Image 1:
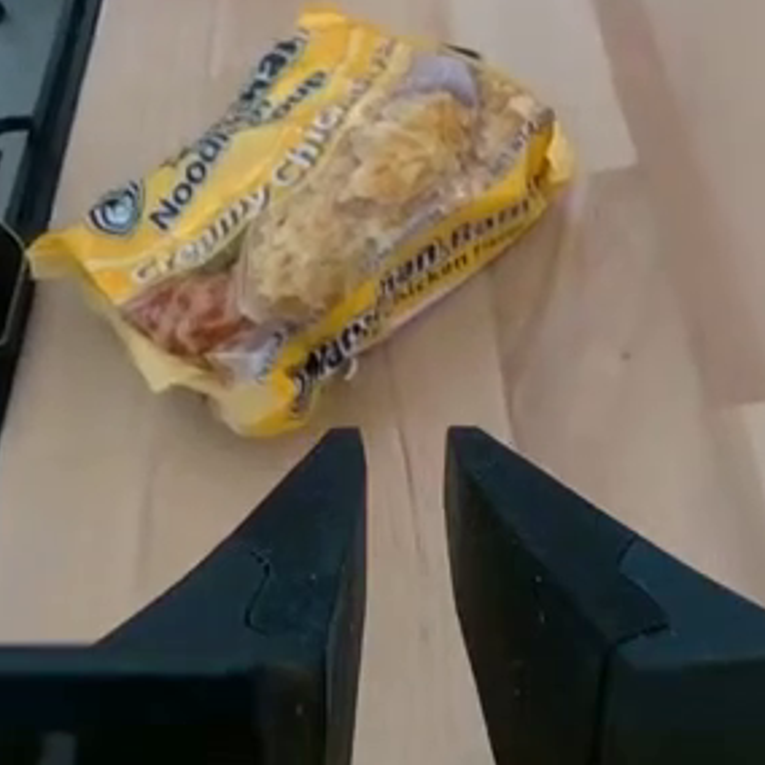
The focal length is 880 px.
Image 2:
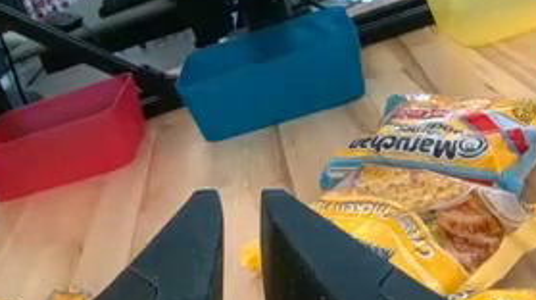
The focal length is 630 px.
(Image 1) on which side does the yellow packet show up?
Left

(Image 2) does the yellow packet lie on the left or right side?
Right

